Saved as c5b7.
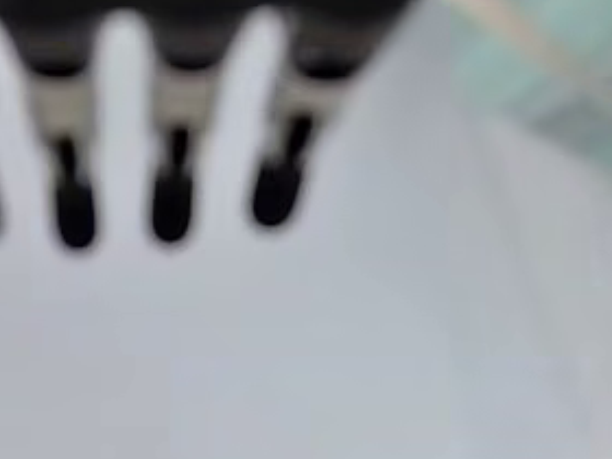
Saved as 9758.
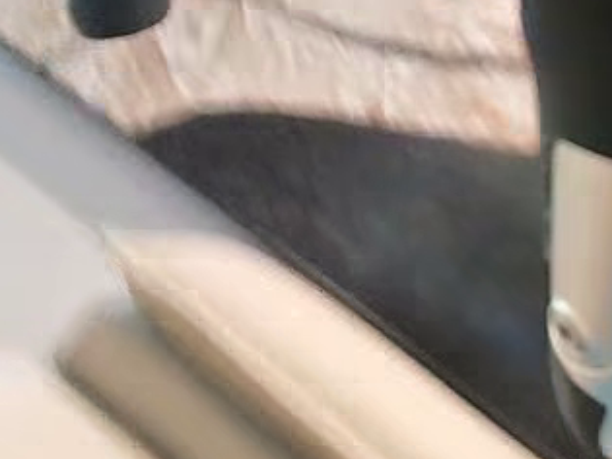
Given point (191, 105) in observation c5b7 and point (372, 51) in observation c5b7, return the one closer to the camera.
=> point (372, 51) in observation c5b7
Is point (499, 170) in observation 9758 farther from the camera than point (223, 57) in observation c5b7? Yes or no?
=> yes
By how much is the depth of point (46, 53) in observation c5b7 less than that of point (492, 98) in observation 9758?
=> 573 millimeters
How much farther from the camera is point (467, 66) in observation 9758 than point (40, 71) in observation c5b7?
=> 579 millimeters
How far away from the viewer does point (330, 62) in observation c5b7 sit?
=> 105 millimeters
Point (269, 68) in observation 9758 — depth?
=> 732 millimeters
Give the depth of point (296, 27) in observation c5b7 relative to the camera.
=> 96 millimeters
